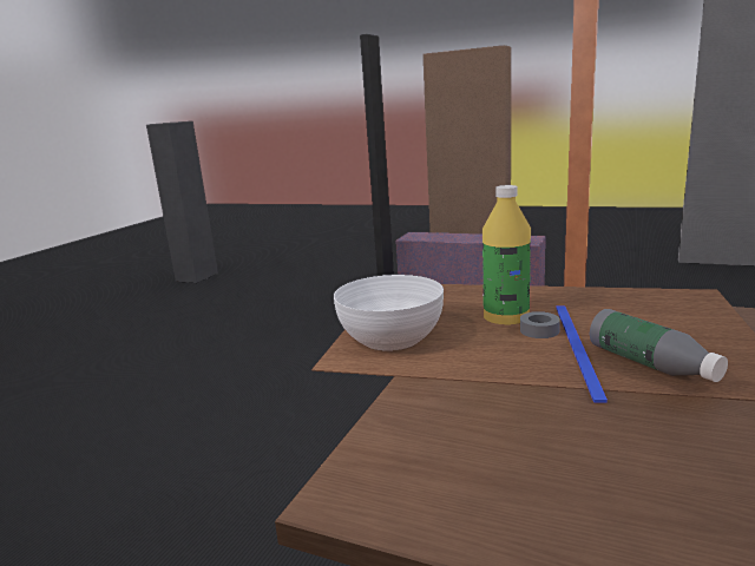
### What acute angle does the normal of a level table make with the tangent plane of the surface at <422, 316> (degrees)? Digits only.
7

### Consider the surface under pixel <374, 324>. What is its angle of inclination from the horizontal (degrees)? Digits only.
81

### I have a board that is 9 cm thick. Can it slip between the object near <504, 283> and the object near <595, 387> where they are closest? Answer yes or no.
No.

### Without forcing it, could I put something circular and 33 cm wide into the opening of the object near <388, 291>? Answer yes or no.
No.

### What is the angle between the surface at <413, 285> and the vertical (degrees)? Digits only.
6

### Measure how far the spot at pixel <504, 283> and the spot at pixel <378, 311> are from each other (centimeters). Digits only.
21

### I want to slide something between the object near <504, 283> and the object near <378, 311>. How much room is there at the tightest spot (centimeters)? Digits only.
8

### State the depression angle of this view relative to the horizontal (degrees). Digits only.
18

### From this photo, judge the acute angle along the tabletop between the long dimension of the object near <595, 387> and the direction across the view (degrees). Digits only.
81

